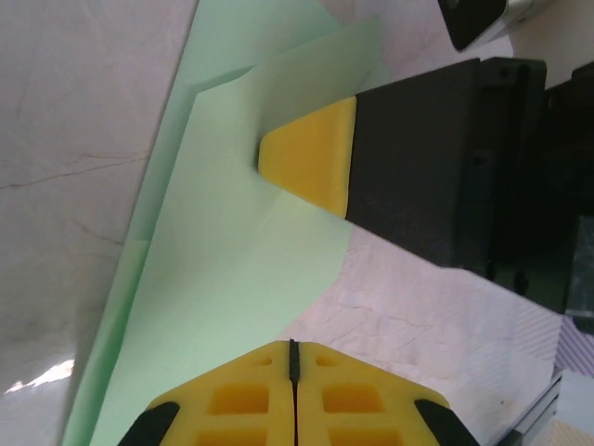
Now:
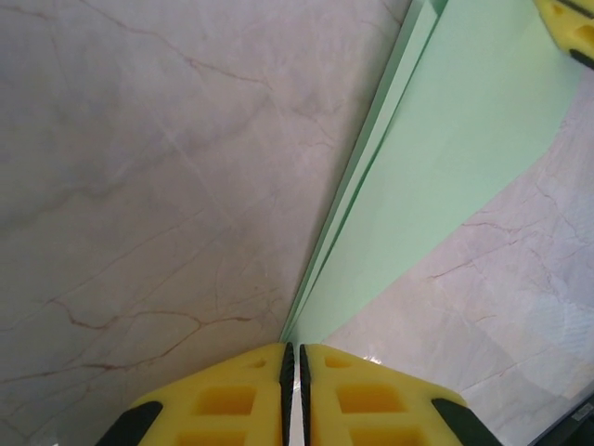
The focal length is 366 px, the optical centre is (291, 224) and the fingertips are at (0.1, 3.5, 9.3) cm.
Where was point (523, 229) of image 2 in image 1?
[338, 340]
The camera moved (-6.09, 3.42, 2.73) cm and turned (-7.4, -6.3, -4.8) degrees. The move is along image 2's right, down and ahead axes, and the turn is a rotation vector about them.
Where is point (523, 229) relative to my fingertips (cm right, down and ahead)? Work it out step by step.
Same point in image 1: (338, 340)
Lens distortion: small
With the camera's turn undone = (338, 340) rotated by (7.4, 6.3, 4.8) degrees = (370, 297)
Parallax in x = 370 - 523 = -153 px
Pixels from centre = 370 - 291 = 79 px
Depth = (focal length * move right - pixels from centre * move ahead) / parallax = (366 * (-6.09) - 79 * 2.73) / (-153) = (-2228.94 - 215.67) / (-153) = -2444.61 / (-153) = 16.0 cm
Right of the camera ~ 10.3 cm
Down from the camera ~ 0.3 cm
From the fingertips = (right, down, depth) - fingertips = (10.3, 0.3, 16.0) - (0.1, 3.5, 9.3) = (10.2, -3.2, 6.7) cm
Would the fingertips close on that exact spot? no
